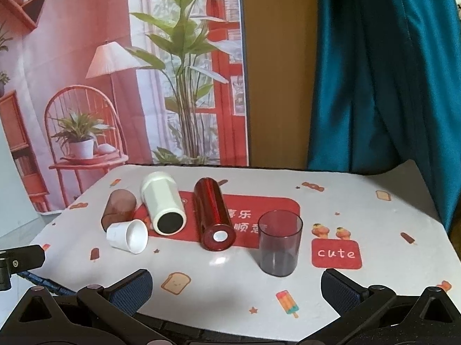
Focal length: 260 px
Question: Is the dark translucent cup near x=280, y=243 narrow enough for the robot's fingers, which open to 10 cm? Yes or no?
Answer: yes

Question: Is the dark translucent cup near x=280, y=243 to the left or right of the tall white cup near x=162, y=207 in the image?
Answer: right

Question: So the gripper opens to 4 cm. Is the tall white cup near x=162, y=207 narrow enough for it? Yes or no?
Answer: no

